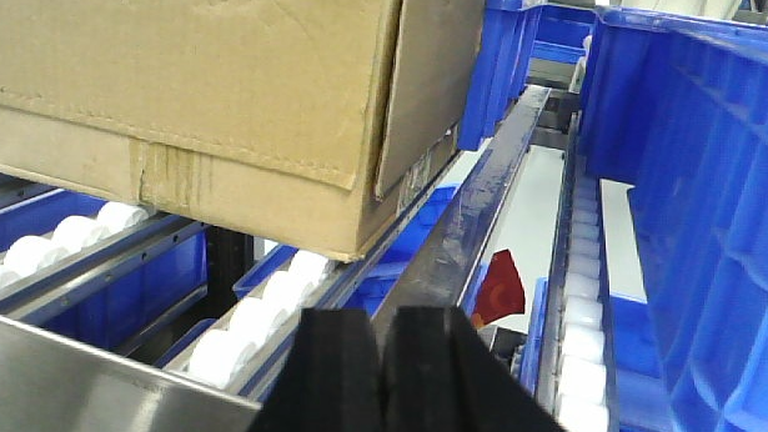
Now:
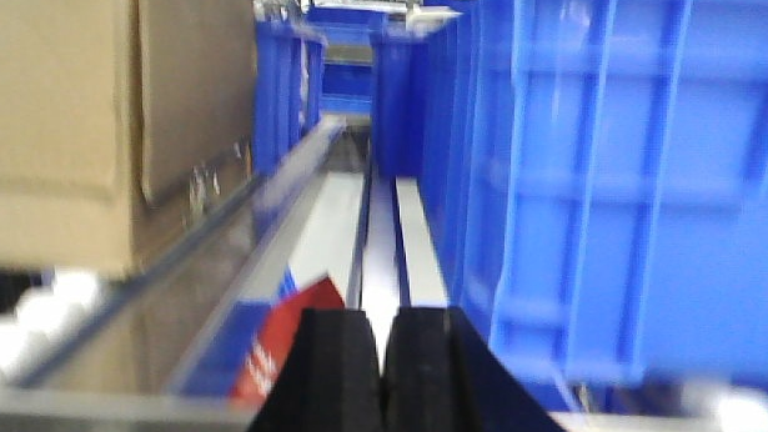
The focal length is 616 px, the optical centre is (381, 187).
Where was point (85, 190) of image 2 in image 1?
[328, 184]
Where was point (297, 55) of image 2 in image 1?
[519, 29]
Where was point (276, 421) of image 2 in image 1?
on the gripper
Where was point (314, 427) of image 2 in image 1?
on the gripper
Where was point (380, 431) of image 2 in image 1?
on the gripper
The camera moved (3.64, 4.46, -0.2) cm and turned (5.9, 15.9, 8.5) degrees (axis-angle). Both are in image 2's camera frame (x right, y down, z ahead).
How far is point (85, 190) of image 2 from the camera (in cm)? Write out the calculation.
Same point in image 1: (328, 184)
Lens distortion: small
With the camera's turn undone = (328, 184) rotated by (-5.9, -15.9, -8.5) degrees = (152, 272)
Parallax in y = 272 - 190 = 82 px
Pixels from centre = 272 - 187 = 85 px
Depth = (focal length * move down - pixels from centre * move ahead) / parallax = (616 * 4.46 - 85 * (-0.2)) / 82 = (2747.36 - (-17)) / 82 = 2764.36 / 82 = 33.7 cm
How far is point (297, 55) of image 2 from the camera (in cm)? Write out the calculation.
Same point in image 1: (519, 29)
Lens distortion: small
With the camera's turn undone = (519, 29) rotated by (-5.9, -15.9, -8.5) degrees = (326, 92)
Parallax in y = 92 - 55 = 37 px
Pixels from centre = 92 - 187 = -95 px
Depth = (focal length * move down - pixels from centre * move ahead) / parallax = (616 * 4.46 - (-95) * (-0.2)) / 37 = (2747.36 - 19) / 37 = 2728.36 / 37 = 73.7 cm
